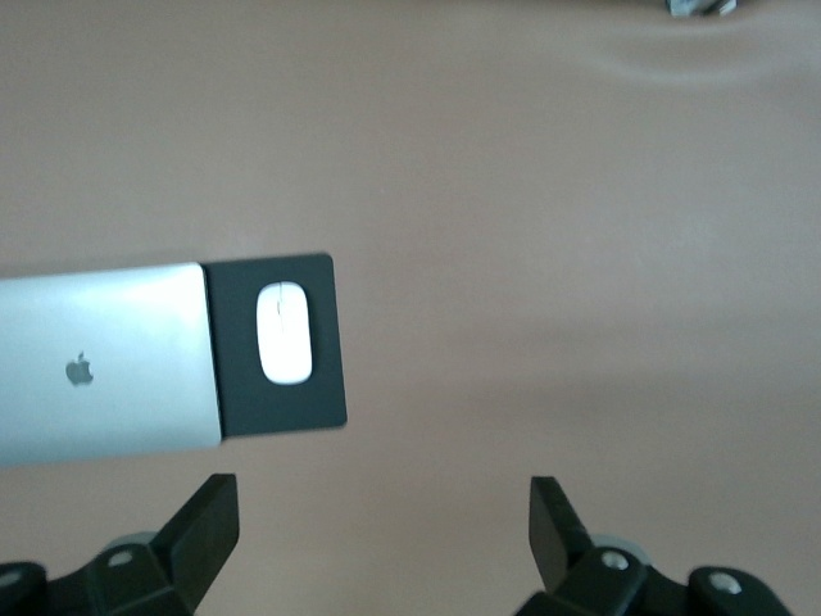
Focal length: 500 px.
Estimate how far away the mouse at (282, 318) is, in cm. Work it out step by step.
True size ≈ 11.9 cm
Edges: (279, 283), (288, 384)
Size in pixels = √((288 − 279)² + (384 − 283)²) = 101 px
Distance from the camera = focal length × true size / size in pixels = 500 × 11.9 / 101 = 58.9 cm
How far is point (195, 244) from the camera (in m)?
0.57
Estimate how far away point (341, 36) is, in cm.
57.3
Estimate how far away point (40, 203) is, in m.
0.56
